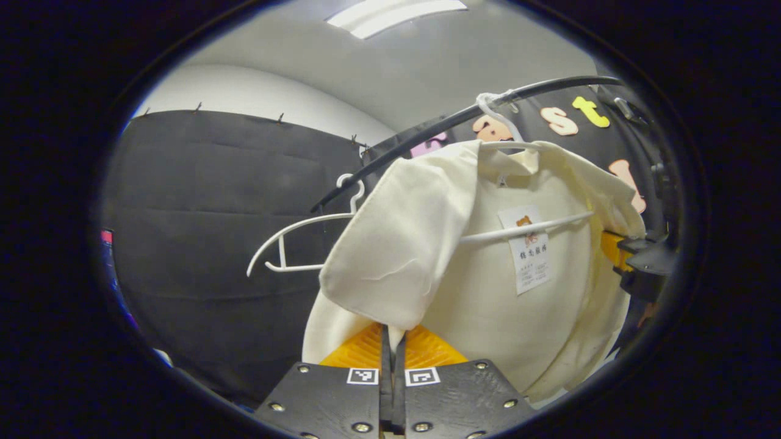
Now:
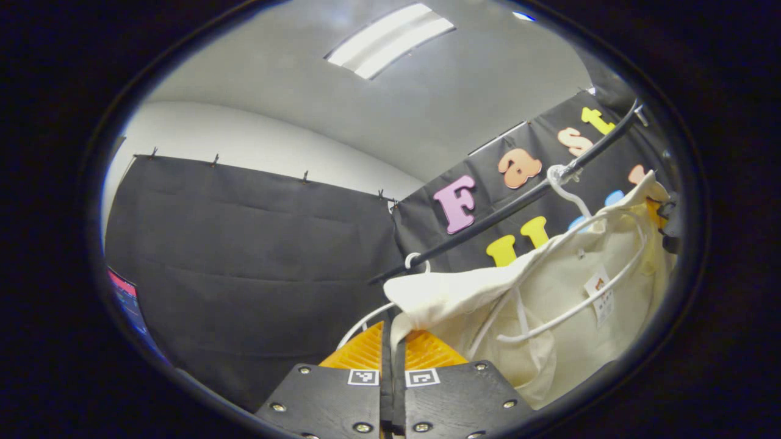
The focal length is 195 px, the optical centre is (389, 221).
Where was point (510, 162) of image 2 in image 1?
[485, 123]
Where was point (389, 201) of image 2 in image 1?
[361, 146]
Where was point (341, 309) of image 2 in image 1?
[296, 244]
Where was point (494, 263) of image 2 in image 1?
hidden
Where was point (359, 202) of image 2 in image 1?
[329, 143]
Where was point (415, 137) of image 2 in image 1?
[401, 90]
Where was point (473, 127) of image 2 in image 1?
[463, 90]
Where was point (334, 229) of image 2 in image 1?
[299, 167]
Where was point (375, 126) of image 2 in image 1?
[362, 76]
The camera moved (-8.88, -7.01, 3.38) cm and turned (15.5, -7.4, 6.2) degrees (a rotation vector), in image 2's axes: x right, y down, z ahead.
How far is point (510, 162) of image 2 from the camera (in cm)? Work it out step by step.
Match in image 1: (485, 123)
Lens distortion: too large to triangulate
Depth ≈ 98.9 cm
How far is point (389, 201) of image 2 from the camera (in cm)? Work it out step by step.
Match in image 1: (361, 146)
Lens distortion: too large to triangulate
Depth ≈ 175.8 cm
